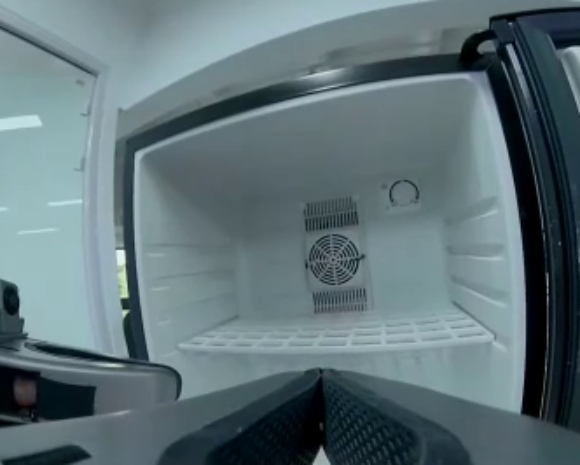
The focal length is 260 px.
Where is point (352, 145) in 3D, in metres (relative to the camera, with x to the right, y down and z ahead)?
(0.075, -0.108, 0.312)

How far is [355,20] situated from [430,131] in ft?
3.954

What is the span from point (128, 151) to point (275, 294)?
0.312 m

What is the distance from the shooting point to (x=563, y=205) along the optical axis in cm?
11.2

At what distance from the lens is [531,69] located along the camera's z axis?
11.9cm

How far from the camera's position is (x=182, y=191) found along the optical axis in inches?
14.23

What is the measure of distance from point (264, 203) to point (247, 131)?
8.10 inches

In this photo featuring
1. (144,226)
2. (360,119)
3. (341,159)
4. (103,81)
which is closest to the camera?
(360,119)

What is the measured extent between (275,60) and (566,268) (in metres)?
1.550

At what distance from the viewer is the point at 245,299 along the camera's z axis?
467mm

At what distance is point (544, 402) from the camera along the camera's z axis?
121 mm

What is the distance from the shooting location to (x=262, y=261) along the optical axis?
1.525 ft

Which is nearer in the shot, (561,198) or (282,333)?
(561,198)

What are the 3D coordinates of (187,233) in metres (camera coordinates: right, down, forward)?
(-0.143, 0.001, 0.363)

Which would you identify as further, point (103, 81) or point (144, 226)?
point (103, 81)

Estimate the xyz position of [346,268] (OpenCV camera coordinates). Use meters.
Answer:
(0.090, 0.057, 0.407)

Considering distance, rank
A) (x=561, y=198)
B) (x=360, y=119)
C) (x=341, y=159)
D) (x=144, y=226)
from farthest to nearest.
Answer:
1. (x=341, y=159)
2. (x=144, y=226)
3. (x=360, y=119)
4. (x=561, y=198)

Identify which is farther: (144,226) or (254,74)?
(254,74)

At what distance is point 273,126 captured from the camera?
26.4 centimetres

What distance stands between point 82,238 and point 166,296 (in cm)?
137.3

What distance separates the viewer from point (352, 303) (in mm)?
406

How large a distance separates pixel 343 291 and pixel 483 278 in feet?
0.742

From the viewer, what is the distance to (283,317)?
0.445 metres
